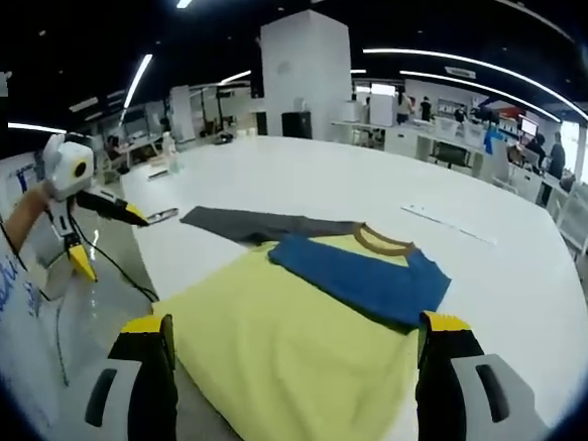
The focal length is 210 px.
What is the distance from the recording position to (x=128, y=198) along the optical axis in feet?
2.464

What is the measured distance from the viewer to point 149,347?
0.063 meters

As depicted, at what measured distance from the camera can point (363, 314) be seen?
272 millimetres

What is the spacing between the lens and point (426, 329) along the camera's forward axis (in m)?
0.076

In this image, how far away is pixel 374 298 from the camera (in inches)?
11.31

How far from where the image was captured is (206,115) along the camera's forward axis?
5.240 metres

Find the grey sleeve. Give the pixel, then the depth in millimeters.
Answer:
(253,224), 499 millimeters

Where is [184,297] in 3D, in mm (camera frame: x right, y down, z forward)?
(-187, 129, 312)

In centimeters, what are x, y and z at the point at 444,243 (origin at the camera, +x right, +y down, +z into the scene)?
(33.6, 5.1, 39.0)

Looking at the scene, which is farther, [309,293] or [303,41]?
[303,41]

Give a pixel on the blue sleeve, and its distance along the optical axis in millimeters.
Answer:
[364, 273], 338 millimeters

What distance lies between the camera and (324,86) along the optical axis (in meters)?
2.573

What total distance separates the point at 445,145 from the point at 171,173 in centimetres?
331.1

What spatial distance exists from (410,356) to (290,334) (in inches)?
6.30

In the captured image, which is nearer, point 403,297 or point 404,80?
point 403,297

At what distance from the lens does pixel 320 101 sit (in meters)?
2.614

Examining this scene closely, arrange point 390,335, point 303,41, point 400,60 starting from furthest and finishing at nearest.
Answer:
point 400,60 > point 303,41 > point 390,335

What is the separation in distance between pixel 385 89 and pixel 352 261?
203.44 inches

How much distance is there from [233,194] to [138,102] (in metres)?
5.913
